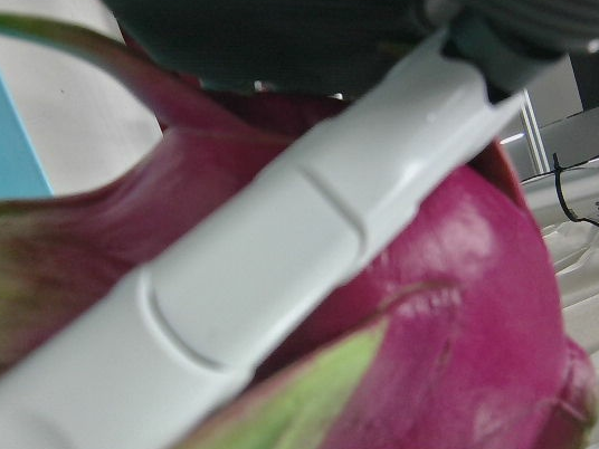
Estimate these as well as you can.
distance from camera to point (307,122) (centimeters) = 9.8
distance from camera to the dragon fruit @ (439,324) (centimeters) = 7.9
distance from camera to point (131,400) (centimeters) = 5.4
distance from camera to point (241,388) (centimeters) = 6.9
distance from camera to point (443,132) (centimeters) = 7.1
